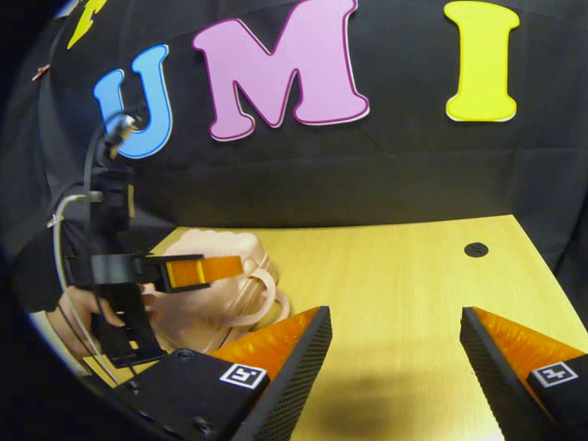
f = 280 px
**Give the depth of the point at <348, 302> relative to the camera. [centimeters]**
~49.0 cm.

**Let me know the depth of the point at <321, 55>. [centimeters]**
~42.0 cm.

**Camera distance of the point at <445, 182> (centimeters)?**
~53.9 cm.

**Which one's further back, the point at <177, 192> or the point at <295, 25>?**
The point at <177, 192>.

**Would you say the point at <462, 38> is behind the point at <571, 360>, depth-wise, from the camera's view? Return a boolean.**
True

